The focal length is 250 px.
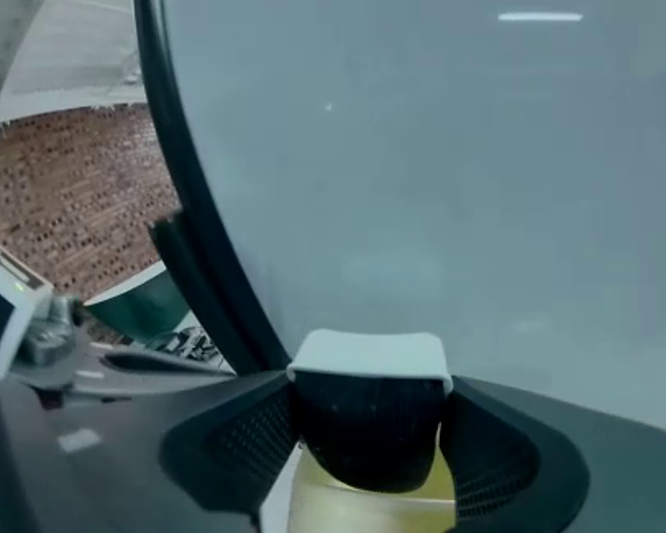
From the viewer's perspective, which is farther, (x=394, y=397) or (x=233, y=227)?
(x=233, y=227)

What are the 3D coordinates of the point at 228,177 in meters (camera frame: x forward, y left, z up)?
(0.103, 0.046, 0.038)

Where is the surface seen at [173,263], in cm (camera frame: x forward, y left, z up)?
(12.2, 8.4, 0.1)

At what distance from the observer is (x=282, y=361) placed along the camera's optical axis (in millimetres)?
147

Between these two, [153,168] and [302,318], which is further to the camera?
[153,168]

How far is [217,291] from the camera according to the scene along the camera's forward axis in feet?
0.428

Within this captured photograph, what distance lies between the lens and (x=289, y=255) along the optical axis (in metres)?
0.112

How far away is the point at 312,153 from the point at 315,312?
0.074 metres

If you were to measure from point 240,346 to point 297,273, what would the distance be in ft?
0.222

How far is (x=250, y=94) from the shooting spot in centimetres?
8.2

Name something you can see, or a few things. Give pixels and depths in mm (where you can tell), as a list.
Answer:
- whiteboard [532, 86]
- eraser [368, 417]: 80 mm

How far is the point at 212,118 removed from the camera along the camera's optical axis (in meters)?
0.092

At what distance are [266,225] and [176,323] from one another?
328.6cm

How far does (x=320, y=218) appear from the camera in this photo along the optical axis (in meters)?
0.100

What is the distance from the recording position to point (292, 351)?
0.463 ft

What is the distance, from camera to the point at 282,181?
0.096 meters

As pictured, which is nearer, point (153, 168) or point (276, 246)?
point (276, 246)

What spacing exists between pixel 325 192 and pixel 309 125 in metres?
0.026
